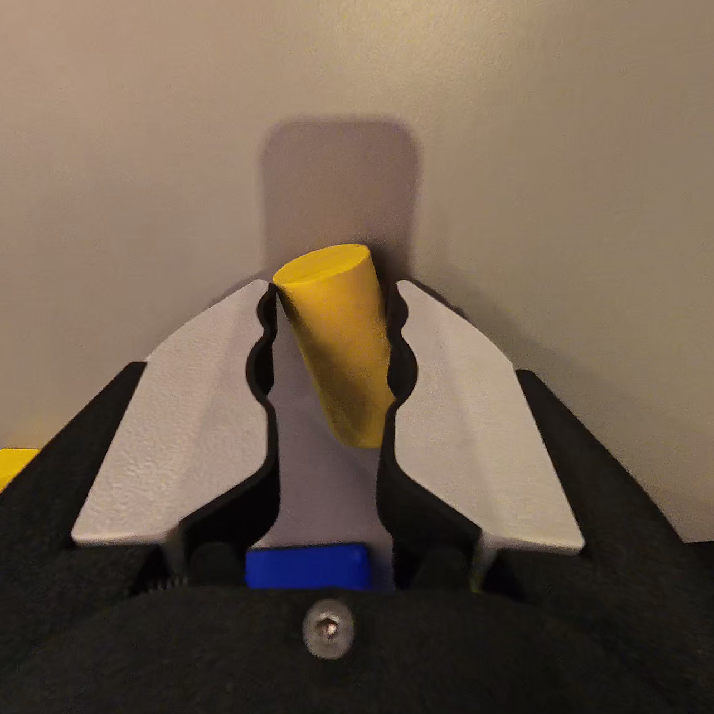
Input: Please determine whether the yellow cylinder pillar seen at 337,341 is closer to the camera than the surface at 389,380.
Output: No.
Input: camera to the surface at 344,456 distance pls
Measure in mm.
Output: Somewhere near 192 mm.
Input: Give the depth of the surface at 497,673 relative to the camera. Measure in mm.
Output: About 51 mm.
